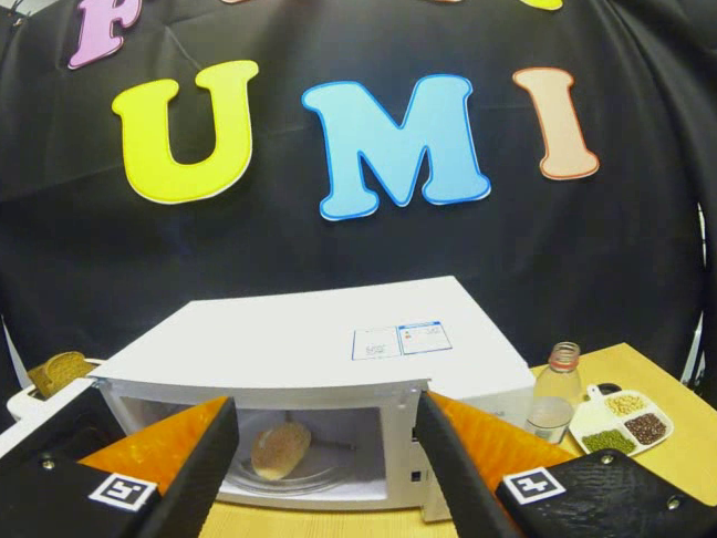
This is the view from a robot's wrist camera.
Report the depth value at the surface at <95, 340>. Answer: Around 61.0 cm.
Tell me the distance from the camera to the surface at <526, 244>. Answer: Around 69.7 cm.
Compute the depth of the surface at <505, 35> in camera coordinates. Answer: Around 61.3 cm.
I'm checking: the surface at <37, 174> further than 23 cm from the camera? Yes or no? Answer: Yes.
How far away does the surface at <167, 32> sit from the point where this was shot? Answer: Around 55.4 cm.
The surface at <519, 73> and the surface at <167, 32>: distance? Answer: Around 82.2 cm.
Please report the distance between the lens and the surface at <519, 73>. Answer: Around 63.2 cm.
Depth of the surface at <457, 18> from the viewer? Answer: Around 60.2 cm.
